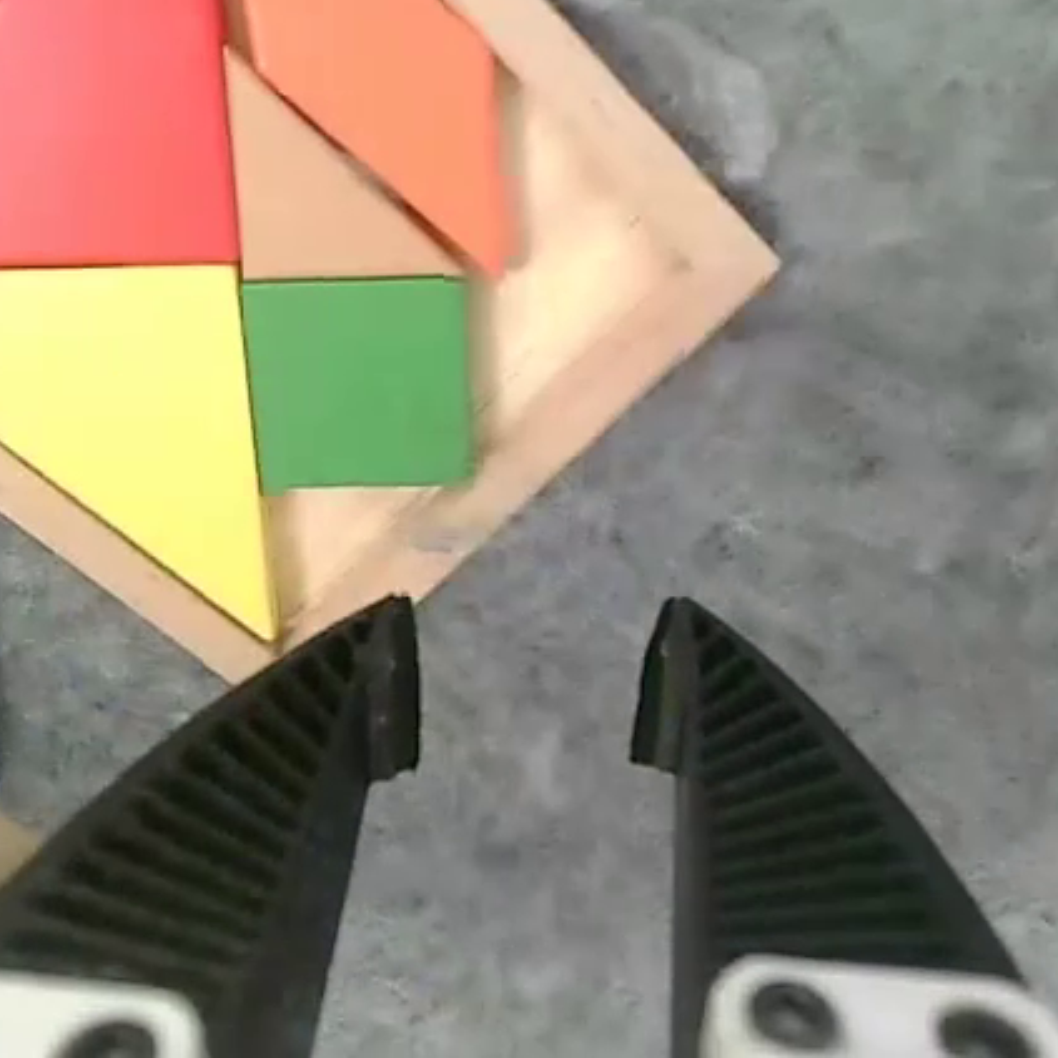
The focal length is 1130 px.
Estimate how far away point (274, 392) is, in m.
0.185
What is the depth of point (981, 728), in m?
0.231
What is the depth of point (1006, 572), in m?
0.217
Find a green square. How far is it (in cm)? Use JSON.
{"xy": [354, 382], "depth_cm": 18.4}
